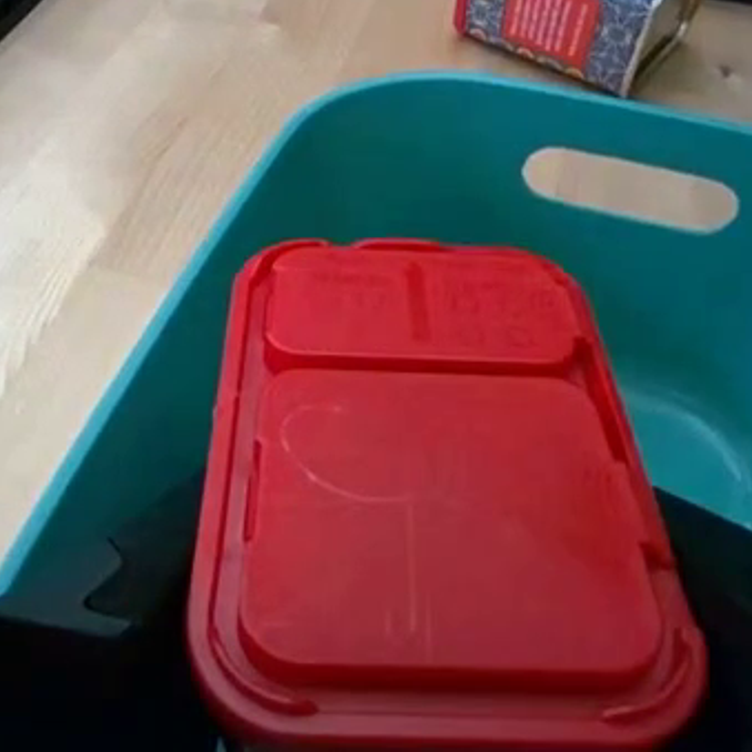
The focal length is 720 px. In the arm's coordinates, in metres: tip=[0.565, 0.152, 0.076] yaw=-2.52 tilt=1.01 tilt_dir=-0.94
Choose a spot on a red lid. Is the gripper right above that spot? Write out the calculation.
Red lid: pixel (438, 486)
Where the gripper would land: (388, 484)
Gap right in the picture: about 0.002 m
Gap up in the picture: about -0.018 m
Picture right, in the arm's axes = (cos(yaw), sin(yaw)) = (cos(-2.52), sin(-2.52)) = (-0.813, -0.582)
Picture up, in the arm's axes = (-sin(yaw), cos(yaw)) = (0.582, -0.813)
Move = gap right * picture right + gap up * picture up = 0.002 * (-0.813, -0.582) + (-0.018) * (0.582, -0.813) = (-0.012, 0.013) m
Goal = tip + move = (0.565, 0.152) + (-0.012, 0.013) = (0.553, 0.165) m
Distance to move = sqrt((-0.012)^2 + 0.013^2) = 0.018 m
Lined up (within 0.02 m)? 0.018 < 0.02, so yes
